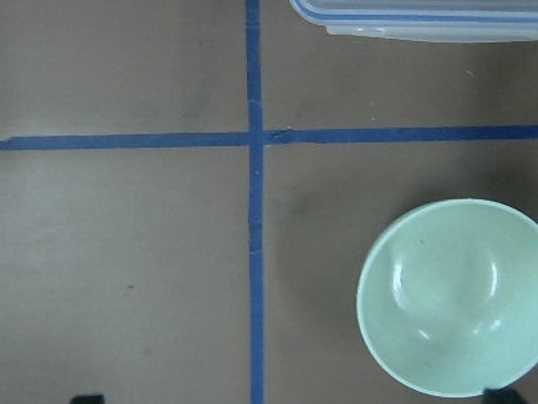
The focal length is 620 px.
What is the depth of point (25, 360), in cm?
47.0
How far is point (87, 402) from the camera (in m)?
0.140
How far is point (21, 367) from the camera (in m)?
0.471
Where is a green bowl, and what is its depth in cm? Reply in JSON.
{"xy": [461, 293], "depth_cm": 45.0}
